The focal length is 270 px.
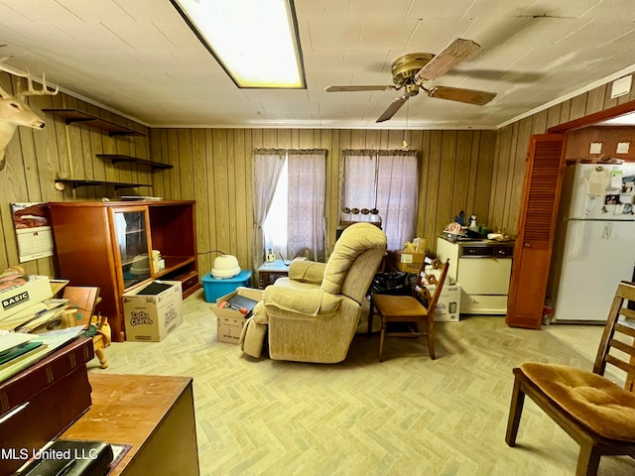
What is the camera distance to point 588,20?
1.46 metres

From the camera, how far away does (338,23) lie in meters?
1.49

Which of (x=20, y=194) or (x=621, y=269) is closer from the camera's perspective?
(x=20, y=194)

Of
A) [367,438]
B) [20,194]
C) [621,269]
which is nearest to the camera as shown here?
[367,438]

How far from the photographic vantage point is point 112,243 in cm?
236

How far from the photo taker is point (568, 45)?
1.68 meters

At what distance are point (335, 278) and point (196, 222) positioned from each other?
9.03ft

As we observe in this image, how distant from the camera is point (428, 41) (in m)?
1.65

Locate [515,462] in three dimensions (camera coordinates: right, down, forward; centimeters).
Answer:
(102, 115, 141)

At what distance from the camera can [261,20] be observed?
1.46 meters

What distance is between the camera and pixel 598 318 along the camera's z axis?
9.47ft

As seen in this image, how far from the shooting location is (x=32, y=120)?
1.92 meters

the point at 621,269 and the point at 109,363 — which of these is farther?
the point at 621,269

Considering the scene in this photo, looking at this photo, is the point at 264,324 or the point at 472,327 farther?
the point at 472,327

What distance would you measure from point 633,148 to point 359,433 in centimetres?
385

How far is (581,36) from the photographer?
1590 mm

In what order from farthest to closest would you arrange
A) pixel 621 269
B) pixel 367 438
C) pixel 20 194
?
1. pixel 621 269
2. pixel 20 194
3. pixel 367 438

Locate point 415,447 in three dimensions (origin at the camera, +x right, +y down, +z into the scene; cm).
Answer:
(53, 114, 150)

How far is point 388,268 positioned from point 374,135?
5.97ft

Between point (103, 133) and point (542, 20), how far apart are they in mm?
3852

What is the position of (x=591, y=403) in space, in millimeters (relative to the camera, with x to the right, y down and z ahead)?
(1242, 748, 1241)

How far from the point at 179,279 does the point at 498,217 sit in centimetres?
422

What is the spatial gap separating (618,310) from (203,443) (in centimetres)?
235
